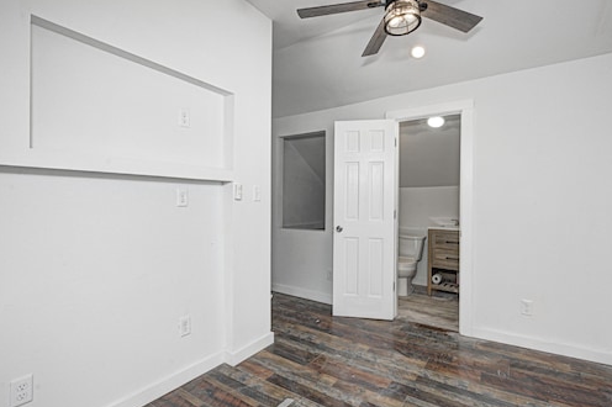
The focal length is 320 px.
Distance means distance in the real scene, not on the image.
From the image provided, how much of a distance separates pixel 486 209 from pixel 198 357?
8.59 feet

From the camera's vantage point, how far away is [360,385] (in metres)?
2.11

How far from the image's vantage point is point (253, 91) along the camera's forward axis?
254cm

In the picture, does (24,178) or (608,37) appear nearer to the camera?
(24,178)

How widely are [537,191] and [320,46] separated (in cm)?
229

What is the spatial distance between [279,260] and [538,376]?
9.34ft

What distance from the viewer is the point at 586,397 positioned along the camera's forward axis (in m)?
1.98

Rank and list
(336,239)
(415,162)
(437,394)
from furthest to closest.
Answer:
(415,162)
(336,239)
(437,394)

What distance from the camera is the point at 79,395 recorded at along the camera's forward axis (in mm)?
1673

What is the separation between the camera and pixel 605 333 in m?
2.40

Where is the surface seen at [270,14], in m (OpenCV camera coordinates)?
(-0.28, -1.52, 2.59)

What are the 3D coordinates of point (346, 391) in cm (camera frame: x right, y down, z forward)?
(25, 117, 204)

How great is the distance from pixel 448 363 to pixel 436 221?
8.35ft

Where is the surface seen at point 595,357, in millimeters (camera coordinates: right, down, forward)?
(2167, 1147, 2413)

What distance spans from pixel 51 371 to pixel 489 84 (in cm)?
360

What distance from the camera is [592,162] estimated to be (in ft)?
8.02

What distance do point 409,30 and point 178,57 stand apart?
142 cm

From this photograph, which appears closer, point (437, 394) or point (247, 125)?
point (437, 394)

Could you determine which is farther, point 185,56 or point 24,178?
point 185,56

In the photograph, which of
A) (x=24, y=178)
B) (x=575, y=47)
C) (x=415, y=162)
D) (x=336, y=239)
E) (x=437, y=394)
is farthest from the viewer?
(x=415, y=162)

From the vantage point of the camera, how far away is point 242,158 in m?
2.45

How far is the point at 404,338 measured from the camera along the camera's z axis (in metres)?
2.83

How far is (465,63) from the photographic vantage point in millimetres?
2761
